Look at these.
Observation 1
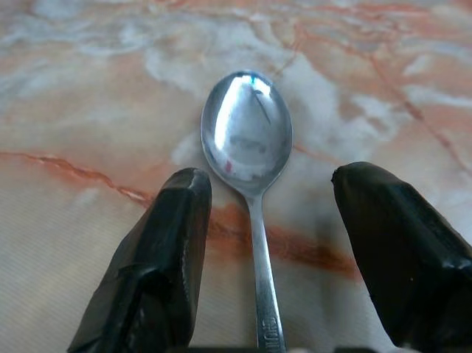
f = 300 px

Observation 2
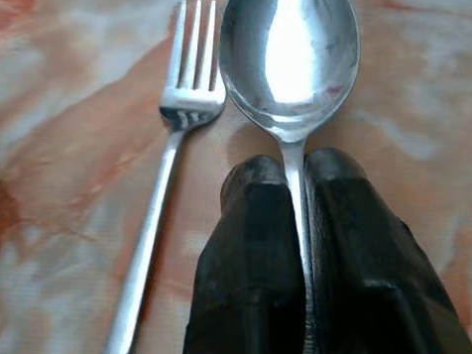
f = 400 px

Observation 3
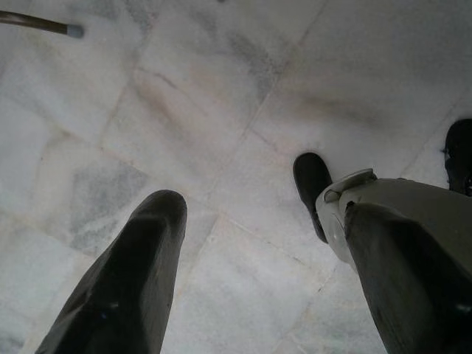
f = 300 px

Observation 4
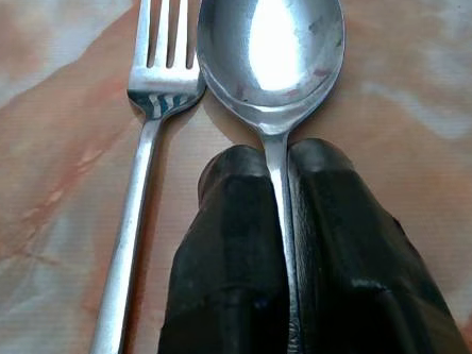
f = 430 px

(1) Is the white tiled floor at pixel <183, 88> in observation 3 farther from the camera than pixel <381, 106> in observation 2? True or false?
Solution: True.
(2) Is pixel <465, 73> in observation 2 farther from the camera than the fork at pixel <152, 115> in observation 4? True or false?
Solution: True.
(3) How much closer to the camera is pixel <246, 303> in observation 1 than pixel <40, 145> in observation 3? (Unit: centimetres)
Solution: 59.9
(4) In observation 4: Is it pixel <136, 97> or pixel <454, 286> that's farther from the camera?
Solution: pixel <136, 97>
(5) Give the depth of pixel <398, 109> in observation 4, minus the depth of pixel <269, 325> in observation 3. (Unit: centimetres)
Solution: -55.8
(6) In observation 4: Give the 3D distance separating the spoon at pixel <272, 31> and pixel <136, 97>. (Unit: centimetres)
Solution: 4.3
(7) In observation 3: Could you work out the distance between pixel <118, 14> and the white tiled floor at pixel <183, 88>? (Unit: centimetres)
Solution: 21.1
